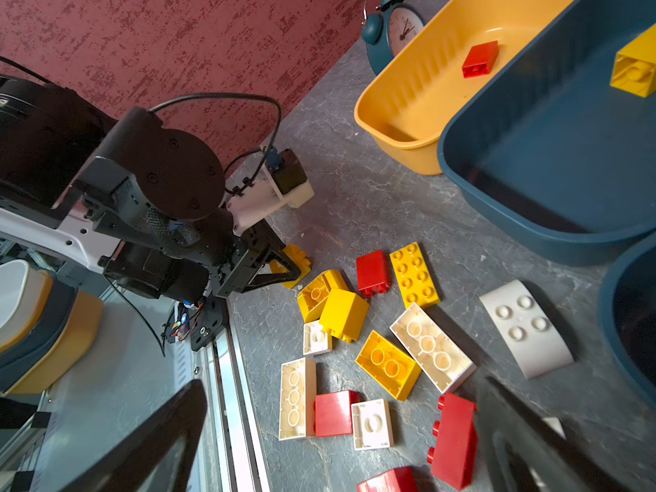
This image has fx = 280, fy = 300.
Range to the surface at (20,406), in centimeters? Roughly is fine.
68 centimeters

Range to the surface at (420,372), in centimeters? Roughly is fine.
23 centimeters

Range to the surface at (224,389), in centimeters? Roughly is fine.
36 centimeters

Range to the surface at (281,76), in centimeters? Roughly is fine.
64 centimeters

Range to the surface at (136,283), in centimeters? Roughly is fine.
37 centimeters

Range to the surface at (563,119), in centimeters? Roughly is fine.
26 centimeters

